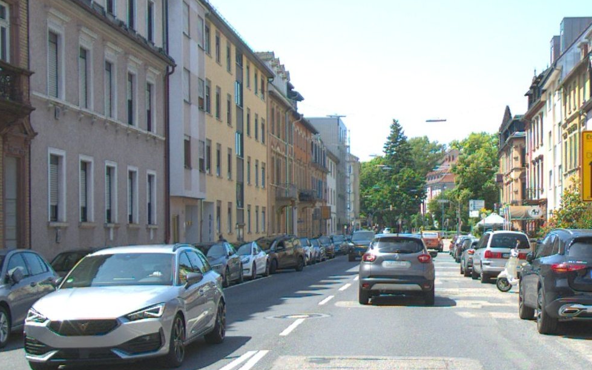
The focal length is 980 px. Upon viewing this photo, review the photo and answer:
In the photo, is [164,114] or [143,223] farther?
[164,114]

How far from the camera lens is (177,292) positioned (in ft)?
41.0

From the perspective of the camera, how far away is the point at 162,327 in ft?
39.2

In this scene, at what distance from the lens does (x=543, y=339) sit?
14.6m

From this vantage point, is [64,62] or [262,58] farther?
[262,58]

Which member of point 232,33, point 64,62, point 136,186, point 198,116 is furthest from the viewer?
point 232,33

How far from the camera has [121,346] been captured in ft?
38.7

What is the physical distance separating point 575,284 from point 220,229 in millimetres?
37696

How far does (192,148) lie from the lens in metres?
42.7

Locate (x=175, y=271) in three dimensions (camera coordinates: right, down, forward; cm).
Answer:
(-167, 115, 1383)

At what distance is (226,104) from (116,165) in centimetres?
1917

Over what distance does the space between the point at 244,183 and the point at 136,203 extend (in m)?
21.8

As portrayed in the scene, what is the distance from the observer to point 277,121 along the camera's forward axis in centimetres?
7230

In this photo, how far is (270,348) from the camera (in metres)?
14.0

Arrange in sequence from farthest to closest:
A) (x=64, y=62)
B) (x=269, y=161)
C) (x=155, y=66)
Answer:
(x=269, y=161), (x=155, y=66), (x=64, y=62)

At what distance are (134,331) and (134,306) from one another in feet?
1.25

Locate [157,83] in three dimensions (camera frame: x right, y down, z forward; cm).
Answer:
(-538, -376, 3961)

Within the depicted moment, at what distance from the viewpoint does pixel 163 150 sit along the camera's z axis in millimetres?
39932

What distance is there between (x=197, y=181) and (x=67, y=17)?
48.1ft

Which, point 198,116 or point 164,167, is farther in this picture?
point 198,116

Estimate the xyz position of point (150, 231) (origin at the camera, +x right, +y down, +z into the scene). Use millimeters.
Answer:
(-5459, 1688, 37844)

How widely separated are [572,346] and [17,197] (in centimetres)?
1727

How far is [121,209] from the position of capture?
34.6m
